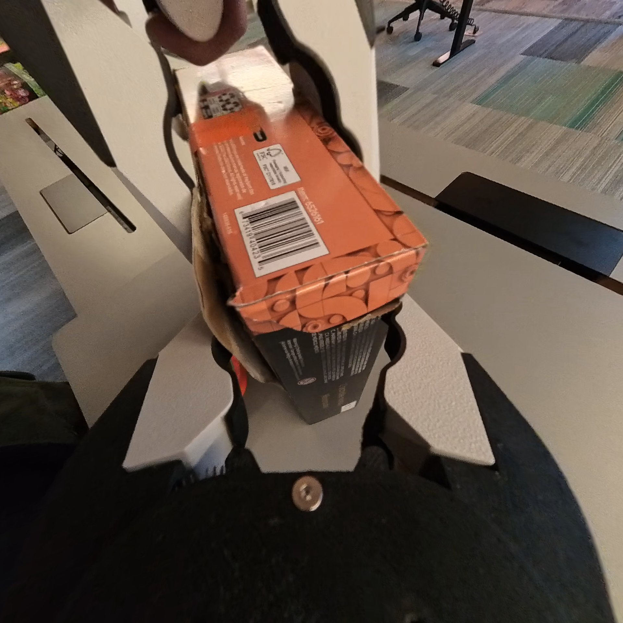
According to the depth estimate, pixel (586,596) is 1.6in from the camera.
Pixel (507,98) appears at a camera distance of 76.5in.
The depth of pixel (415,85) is 86.4in.
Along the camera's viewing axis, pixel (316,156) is 4.0in out.
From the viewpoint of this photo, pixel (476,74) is 85.7in away.
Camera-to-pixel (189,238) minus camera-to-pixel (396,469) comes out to 1.6in.
